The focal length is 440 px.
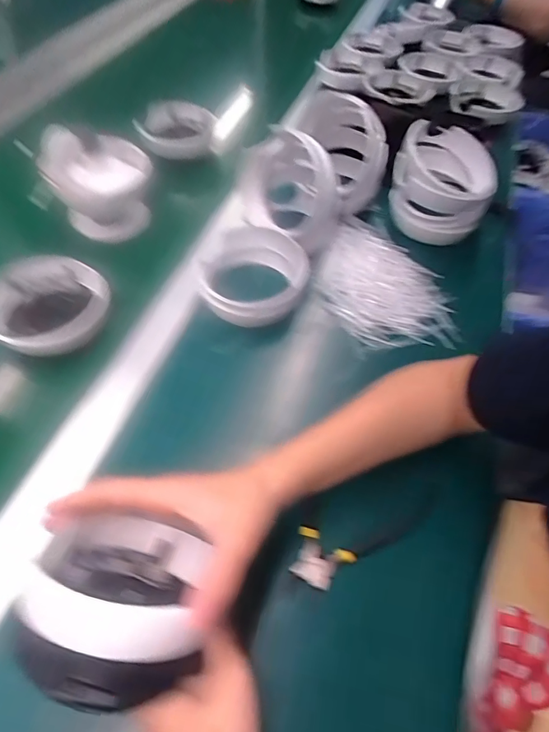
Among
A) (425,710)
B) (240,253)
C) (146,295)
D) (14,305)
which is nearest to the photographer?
(425,710)

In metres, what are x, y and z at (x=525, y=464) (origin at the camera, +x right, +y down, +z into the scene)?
(0.202, 0.080, 0.354)

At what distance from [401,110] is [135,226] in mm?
402

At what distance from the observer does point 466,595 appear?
35.6 cm

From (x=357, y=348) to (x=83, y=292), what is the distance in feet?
1.014

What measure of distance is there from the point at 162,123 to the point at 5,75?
2.657 ft

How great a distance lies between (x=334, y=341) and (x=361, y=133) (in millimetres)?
320

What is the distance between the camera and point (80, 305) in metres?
0.489

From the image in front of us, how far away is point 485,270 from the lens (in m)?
0.683

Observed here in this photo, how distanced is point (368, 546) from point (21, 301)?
1.406 feet

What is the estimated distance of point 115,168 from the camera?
0.545m

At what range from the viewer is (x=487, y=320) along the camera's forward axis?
0.752m

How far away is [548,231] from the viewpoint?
948mm

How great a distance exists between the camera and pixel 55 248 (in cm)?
83.4

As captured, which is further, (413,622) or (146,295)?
(146,295)

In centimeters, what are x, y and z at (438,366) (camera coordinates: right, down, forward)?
(14.1, 0.0, 37.7)

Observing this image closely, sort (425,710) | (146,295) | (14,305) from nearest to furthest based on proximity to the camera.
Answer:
(425,710) < (14,305) < (146,295)

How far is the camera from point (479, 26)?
0.933 meters

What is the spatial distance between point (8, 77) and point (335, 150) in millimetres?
1073

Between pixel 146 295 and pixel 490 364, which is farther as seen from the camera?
pixel 146 295

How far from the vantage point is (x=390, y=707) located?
32.6 cm

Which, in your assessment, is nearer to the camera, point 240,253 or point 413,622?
point 413,622

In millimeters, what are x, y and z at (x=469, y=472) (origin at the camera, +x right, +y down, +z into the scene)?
(162, 88, 365)
